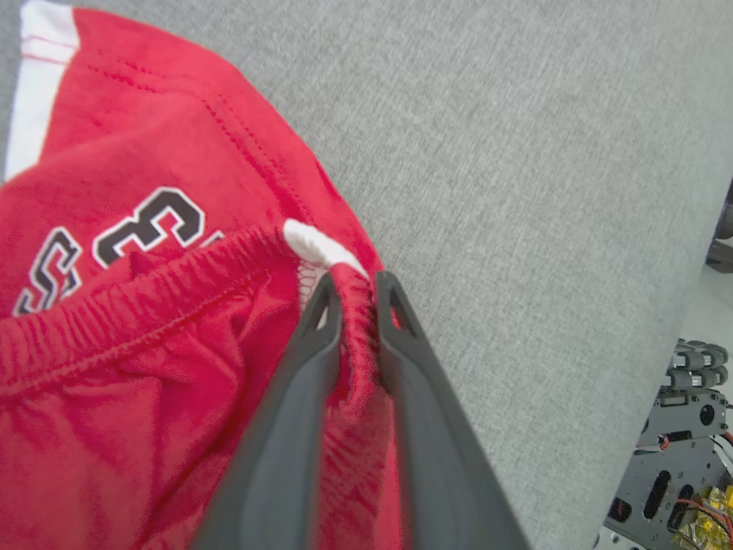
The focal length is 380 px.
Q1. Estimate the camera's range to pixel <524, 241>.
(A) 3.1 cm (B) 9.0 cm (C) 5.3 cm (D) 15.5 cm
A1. D

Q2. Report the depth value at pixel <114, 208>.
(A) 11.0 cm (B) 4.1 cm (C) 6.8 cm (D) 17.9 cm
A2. A

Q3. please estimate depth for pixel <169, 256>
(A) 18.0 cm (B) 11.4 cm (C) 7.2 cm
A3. B

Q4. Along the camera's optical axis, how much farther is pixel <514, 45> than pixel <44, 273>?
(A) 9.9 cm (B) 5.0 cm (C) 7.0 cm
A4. B

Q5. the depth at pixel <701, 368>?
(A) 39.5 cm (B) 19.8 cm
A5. A

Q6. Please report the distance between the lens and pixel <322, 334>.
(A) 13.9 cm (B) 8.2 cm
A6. B

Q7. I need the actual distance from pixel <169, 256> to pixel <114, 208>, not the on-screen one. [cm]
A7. 2.2 cm

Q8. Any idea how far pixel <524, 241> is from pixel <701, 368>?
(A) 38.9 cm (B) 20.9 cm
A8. A

